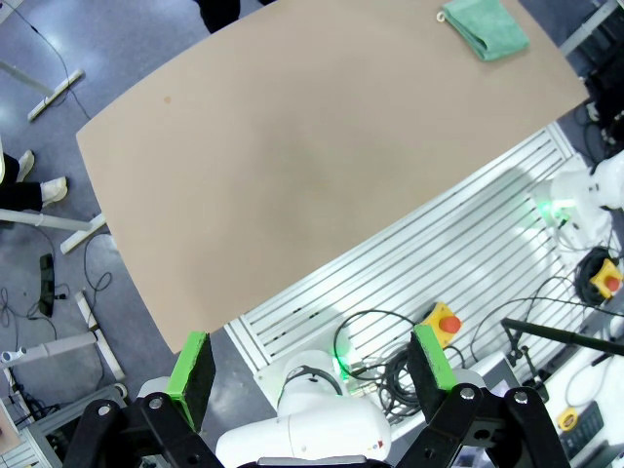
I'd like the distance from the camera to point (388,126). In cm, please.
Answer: 68.8
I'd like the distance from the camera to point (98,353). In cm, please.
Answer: 158.3
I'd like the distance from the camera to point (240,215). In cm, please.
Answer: 69.2
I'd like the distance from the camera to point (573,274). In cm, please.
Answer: 77.3
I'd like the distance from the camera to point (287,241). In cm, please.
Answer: 68.3
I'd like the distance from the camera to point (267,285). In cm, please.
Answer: 67.8
